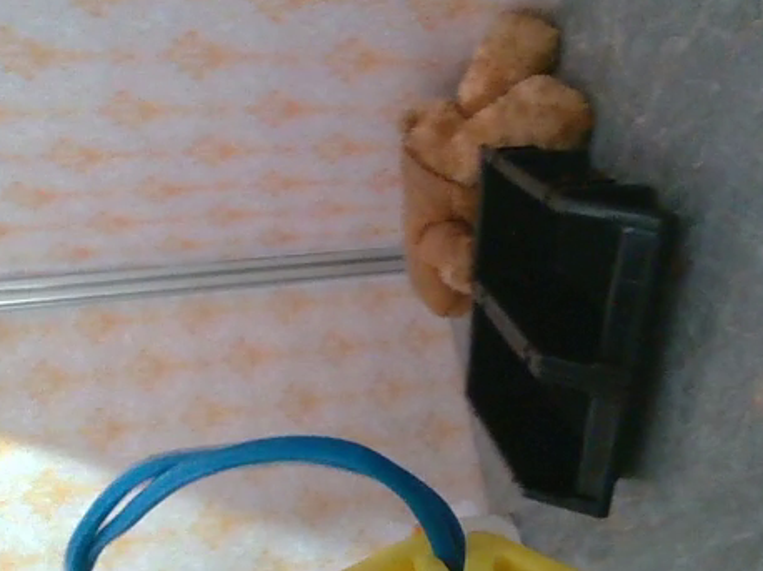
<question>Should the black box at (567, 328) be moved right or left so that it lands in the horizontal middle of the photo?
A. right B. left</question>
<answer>B</answer>
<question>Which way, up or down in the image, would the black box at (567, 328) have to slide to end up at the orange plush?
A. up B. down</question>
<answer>A</answer>
